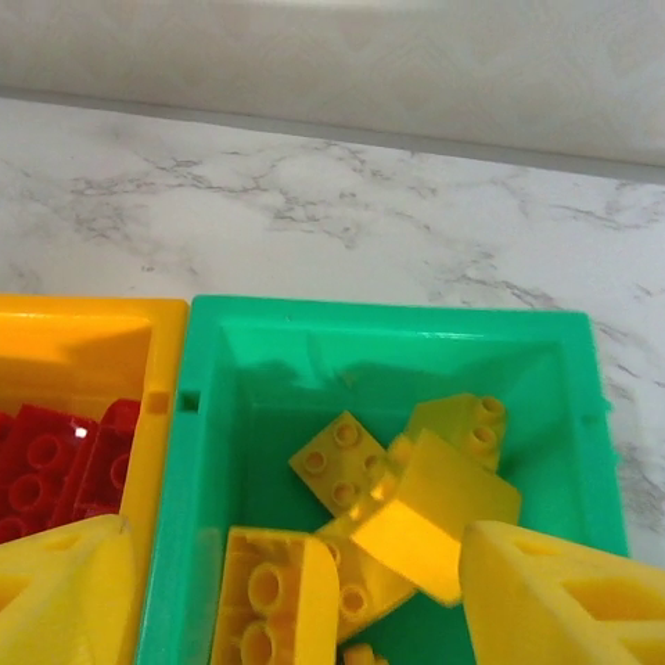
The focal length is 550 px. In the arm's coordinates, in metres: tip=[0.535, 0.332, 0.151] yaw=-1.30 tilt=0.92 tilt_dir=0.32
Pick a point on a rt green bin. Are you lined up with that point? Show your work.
Rt green bin: at (272, 367)
Going straight down, the gripper lands at: (315, 577)
Error right in the picture ~ -0.014 m
Error up in the picture ~ 0.069 m
Picture right, in the arm's axes = (cos(yaw), sin(yaw)) = (cos(-1.30), sin(-1.30)) = (0.267, -0.964)
Picture up, in the arm's axes = (-sin(yaw), cos(yaw)) = (0.964, 0.267)
Move = error right * picture right + error up * picture up = -0.014 * (0.267, -0.964) + 0.069 * (0.964, 0.267) = (0.063, 0.032) m
Goal = tip + move = (0.535, 0.332) + (0.063, 0.032) = (0.598, 0.364) m
Length of the move = sqrt(0.063**2 + 0.032**2) = 0.071 m
Lined up (within 0.02 m)? 0.071 >= 0.02, so no
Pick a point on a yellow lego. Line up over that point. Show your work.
Yellow lego: at (277, 603)
Going straight down, the gripper lands at: (315, 577)
Error right in the picture ~ -0.011 m
Error up in the picture ~ -0.006 m
Picture right, in the arm's axes = (cos(yaw), sin(yaw)) = (cos(-1.30), sin(-1.30)) = (0.267, -0.964)
Picture up, in the arm's axes = (-sin(yaw), cos(yaw)) = (0.964, 0.267)
Move = error right * picture right + error up * picture up = -0.011 * (0.267, -0.964) + (-0.006) * (0.964, 0.267) = (-0.009, 0.009) m
Goal = tip + move = (0.535, 0.332) + (-0.009, 0.009) = (0.526, 0.341) m
Length of the move = sqrt((-0.009)**2 + 0.009**2) = 0.013 m
Lined up before moving (within 0.02 m)? 0.013 < 0.02, so yes
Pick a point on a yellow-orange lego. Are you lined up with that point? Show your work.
Yellow-orange lego: at (337, 460)
Going straight down, the gripper lands at: (315, 577)
Error right in the picture ~ 0.007 m
Error up in the picture ~ 0.046 m
Picture right, in the arm's axes = (cos(yaw), sin(yaw)) = (cos(-1.30), sin(-1.30)) = (0.267, -0.964)
Picture up, in the arm's axes = (-sin(yaw), cos(yaw)) = (0.964, 0.267)
Move = error right * picture right + error up * picture up = 0.007 * (0.267, -0.964) + 0.046 * (0.964, 0.267) = (0.046, 0.006) m
Goal = tip + move = (0.535, 0.332) + (0.046, 0.006) = (0.581, 0.338) m
Length of the move = sqrt(0.046**2 + 0.006**2) = 0.046 m
Lined up (within 0.02 m)? 0.046 >= 0.02, so no
